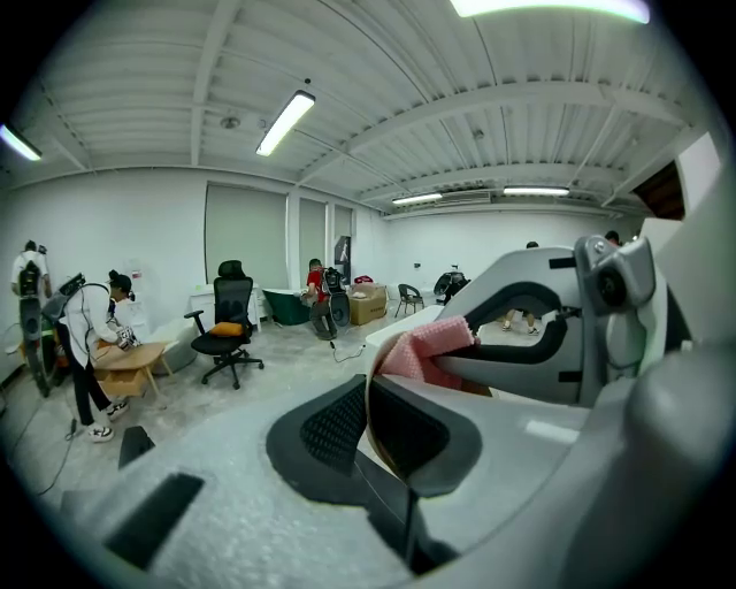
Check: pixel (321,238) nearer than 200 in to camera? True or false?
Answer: True
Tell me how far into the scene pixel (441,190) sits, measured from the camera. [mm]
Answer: I'd estimate 3611 mm.
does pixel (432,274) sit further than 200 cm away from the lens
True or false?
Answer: True
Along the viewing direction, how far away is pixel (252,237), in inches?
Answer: It's 110.7 in away.
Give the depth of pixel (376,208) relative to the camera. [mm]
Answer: Pixel (376,208) sits about 4809 mm away.
